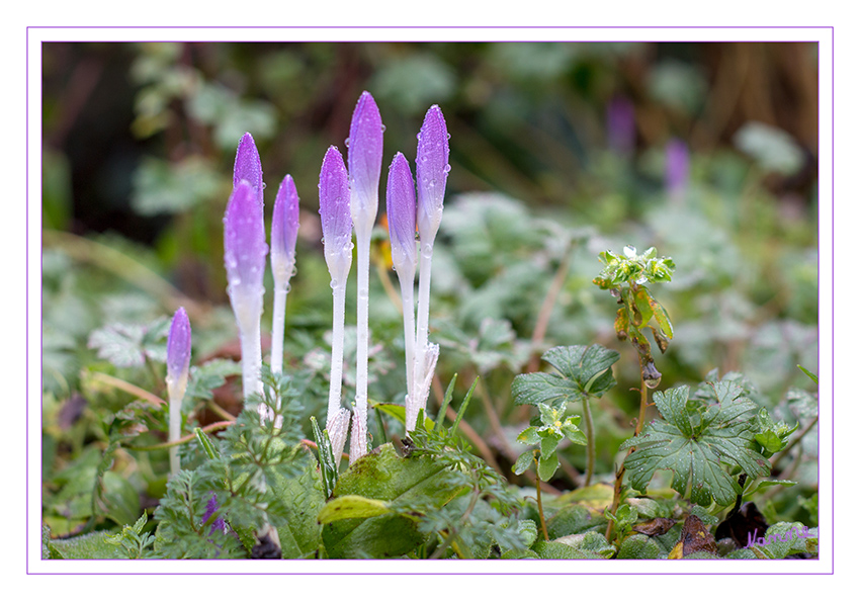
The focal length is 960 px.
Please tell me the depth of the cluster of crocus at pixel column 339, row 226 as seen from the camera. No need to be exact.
268 mm
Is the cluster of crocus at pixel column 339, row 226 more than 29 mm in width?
yes
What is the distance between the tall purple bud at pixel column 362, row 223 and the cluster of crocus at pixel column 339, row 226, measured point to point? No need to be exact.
7 mm
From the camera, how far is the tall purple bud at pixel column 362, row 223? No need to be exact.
265 mm
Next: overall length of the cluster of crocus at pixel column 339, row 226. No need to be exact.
101 mm
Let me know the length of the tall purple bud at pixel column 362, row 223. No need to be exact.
101 mm
